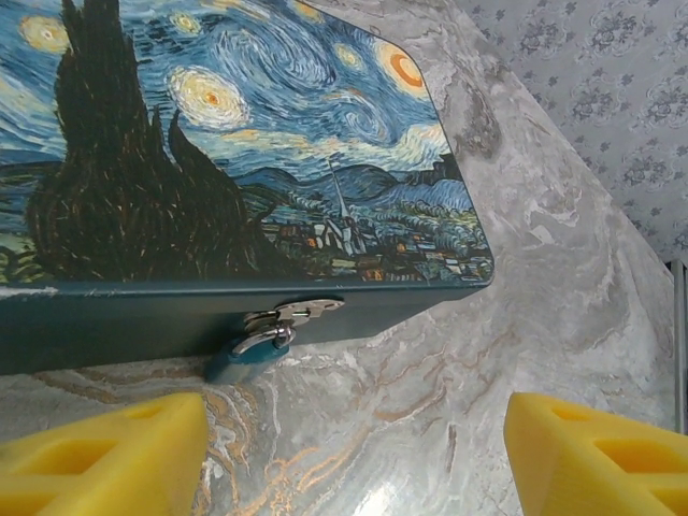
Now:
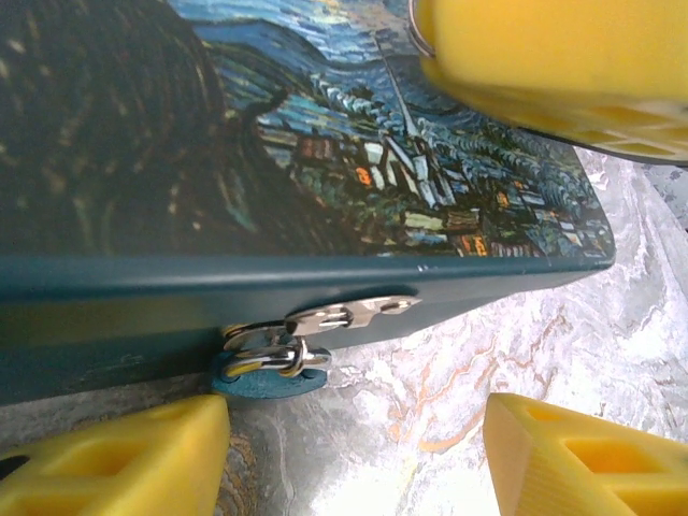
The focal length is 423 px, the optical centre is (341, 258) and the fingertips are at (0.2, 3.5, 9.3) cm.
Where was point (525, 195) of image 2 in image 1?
[420, 243]
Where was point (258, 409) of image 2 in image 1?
[260, 376]
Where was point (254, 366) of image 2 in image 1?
[255, 341]
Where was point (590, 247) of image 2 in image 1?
[469, 274]
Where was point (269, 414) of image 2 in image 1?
[267, 380]
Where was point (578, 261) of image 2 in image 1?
[454, 283]
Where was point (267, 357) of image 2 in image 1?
[262, 334]
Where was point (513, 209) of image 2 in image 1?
[408, 253]
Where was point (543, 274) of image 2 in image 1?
[425, 290]
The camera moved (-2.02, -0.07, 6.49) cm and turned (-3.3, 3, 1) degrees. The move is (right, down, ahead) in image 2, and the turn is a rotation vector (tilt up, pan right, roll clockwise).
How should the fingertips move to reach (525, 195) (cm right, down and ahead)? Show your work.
Match in image 1: (420, 243)
Lens distortion: small
Corrected for the turn = (420, 243) rotated by (3.3, -3, -1) degrees = (397, 218)
Shift in x = 397 − 525 = -128 px
Pixels from centre = 397 − 341 = 56 px
Depth = (focal length × move right − pixels from centre × move ahead) ÷ shift = (423 × (-2.02) − 56 × 6.49) ÷ (-128) = (-854.46 − 363.44) ÷ (-128) = -1217.9 ÷ (-128) = 9.5 cm
Right of the camera = (x − centre x) × depth ÷ focal length = (525 − 341) × 9.5 ÷ 423 = 4.1 cm
Down from the camera = (y − centre y) × depth ÷ focal length = (195 − 258) × 9.5 ÷ 423 = -1.4 cm
Offset = (right, down, depth) − fingertips = (4.1, -1.4, 9.5) − (0.2, 3.5, 9.3) = (3.9, -4.9, 0.2) cm
If I closed now, would that point be between the fingertips? no
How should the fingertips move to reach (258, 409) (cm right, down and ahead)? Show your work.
Match in image 1: (260, 376)
Lens distortion: small
Corrected for the turn = (260, 376) rotated by (3.3, -3, -1) degrees = (240, 353)
Shift in y = 353 − 409 = -56 px
Pixels from centre = 353 − 258 = 95 px
Depth = (focal length × move down − pixels from centre × move ahead) ÷ shift = (423 × (-0.07) − 95 × 6.49) ÷ (-56) = (-29.61 − 616.55) ÷ (-56) = -646.16 ÷ (-56) = 11.5 cm
Right of the camera = (x − centre x) × depth ÷ focal length = (258 − 341) × 11.5 ÷ 423 = -2.3 cm
Down from the camera = (y − centre y) × depth ÷ focal length = (409 − 258) × 11.5 ÷ 423 = 4.1 cm
Offset = (right, down, depth) − fingertips = (-2.3, 4.1, 11.5) − (0.2, 3.5, 9.3) = (-2.5, 0.6, 2.2) cm
If I closed now, would that point be between the fingertips? no
